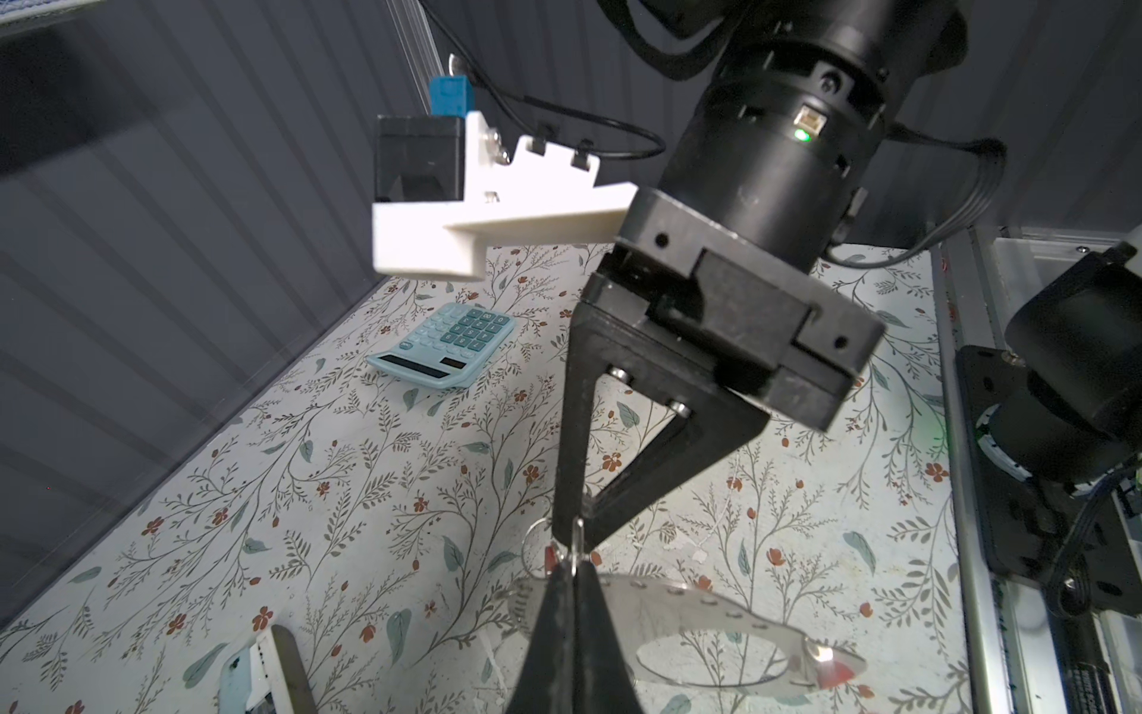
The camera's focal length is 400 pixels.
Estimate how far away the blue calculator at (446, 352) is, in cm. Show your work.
Real size ~ 14.4 cm
Opposite edges: (406, 380), (502, 314)
Apparent size = sqrt((502 - 406)**2 + (380 - 314)**2) = 116 px
Distance = focal length * real size / apparent size = 400 * 14.4 / 116 = 49.7 cm
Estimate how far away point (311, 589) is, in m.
0.340
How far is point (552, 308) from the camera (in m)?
0.526
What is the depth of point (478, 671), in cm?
28.1
